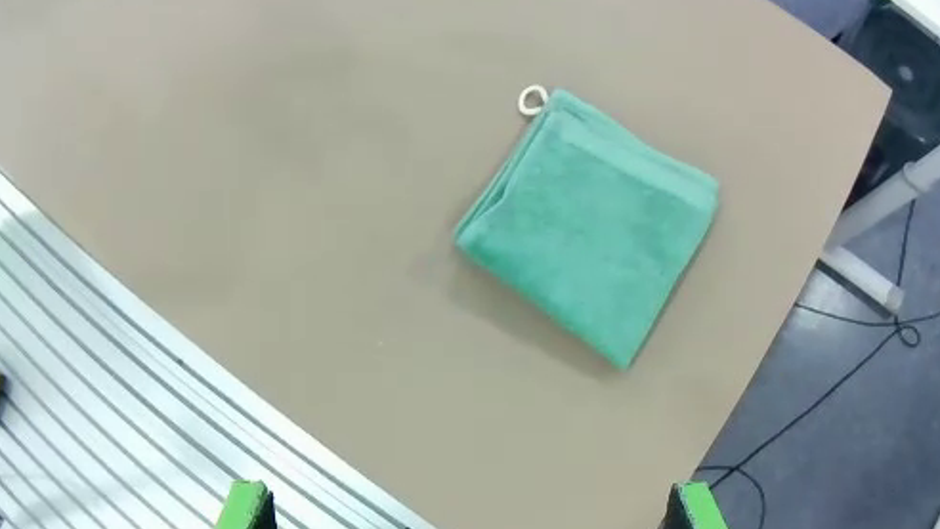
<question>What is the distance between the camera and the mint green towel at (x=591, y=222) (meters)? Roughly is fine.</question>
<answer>0.55 m</answer>
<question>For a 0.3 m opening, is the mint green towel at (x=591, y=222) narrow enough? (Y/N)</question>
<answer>Y</answer>
